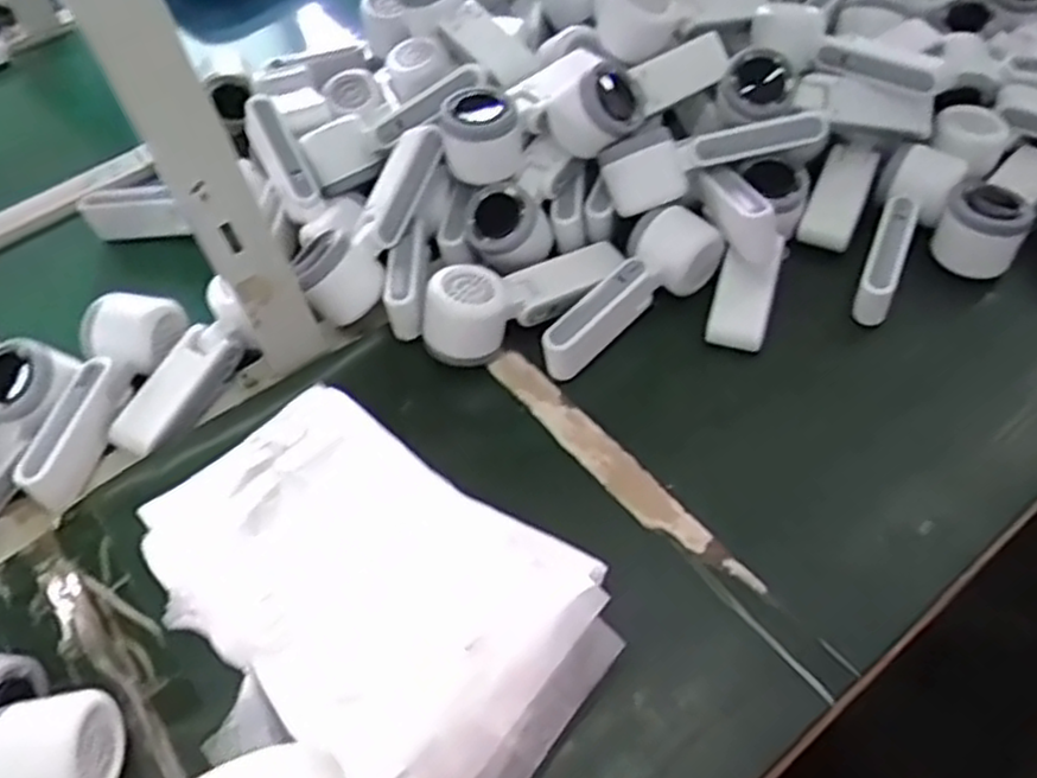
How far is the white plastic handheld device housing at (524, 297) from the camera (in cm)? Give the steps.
Opposite edges: (425, 294), (621, 264)
Physical span ~ 14.9 cm
Span in the image = sqrt((621 - 425)**2 + (294 - 264)**2) = 198 px
Focal length ~ 840 px
Depth = focal length * physical span / span in the image = 840 * 14.9 / 198 = 63.2 cm
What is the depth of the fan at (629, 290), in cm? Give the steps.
Opposite edges: (542, 353), (717, 231)
Physical span ~ 16.0 cm
Span in the image = sqrt((717 - 542)**2 + (353 - 231)**2) = 213 px
Depth = focal length * physical span / span in the image = 840 * 16.0 / 213 = 63.1 cm
